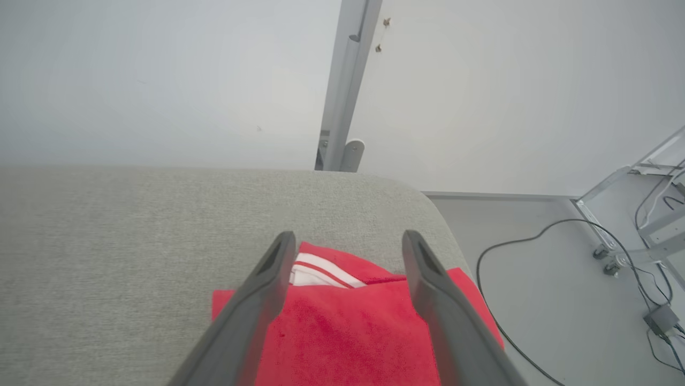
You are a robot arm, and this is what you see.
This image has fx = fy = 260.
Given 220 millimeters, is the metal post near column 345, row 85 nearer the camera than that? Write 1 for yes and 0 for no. 0
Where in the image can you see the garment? column 347, row 332
